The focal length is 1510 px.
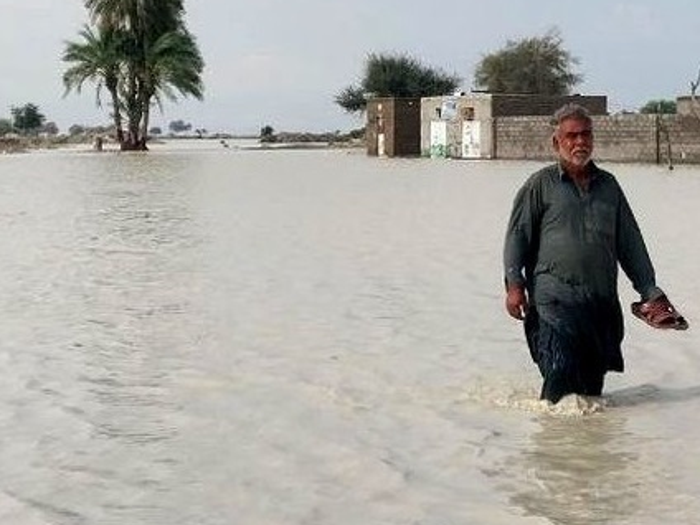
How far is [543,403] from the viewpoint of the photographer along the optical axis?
22.7 ft

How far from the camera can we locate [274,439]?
21.2ft

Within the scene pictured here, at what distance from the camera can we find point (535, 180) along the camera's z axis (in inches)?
261

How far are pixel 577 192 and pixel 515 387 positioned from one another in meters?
1.29

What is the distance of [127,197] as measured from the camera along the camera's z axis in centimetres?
2854

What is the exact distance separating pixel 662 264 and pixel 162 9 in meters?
56.1

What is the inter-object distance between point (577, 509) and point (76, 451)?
219 centimetres

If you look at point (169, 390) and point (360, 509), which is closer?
point (360, 509)

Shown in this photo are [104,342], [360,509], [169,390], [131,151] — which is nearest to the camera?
[360,509]

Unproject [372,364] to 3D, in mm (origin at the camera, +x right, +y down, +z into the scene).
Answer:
(127, 552, 8394)

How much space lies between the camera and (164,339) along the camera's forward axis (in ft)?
31.2

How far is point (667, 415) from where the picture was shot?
6.71m

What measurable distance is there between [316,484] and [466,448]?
779 mm

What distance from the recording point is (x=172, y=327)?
10021 millimetres

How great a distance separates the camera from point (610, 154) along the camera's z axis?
4721cm

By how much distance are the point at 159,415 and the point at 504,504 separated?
7.55 ft

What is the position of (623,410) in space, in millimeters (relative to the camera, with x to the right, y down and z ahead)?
(1241, 675, 6866)

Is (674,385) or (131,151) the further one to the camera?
(131,151)

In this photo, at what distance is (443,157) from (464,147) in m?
1.85

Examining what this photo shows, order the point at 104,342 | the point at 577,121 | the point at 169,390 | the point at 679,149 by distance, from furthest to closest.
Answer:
the point at 679,149, the point at 104,342, the point at 169,390, the point at 577,121

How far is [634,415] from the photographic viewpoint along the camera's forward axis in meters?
6.74

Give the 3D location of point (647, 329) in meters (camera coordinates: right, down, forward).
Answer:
(1.87, 0.43, 9.42)
